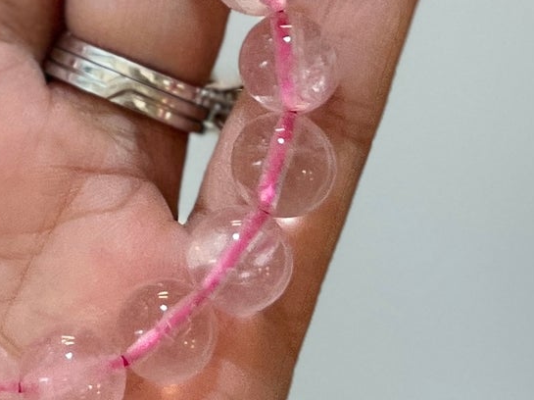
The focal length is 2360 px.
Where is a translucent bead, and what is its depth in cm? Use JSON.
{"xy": [240, 259], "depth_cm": 23.0}
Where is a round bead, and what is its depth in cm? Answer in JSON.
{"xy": [175, 341], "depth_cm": 22.8}
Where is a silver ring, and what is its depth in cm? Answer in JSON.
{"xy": [139, 86], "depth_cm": 24.5}
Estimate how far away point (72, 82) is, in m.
0.246
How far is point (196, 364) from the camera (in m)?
0.228
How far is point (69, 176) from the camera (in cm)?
24.0
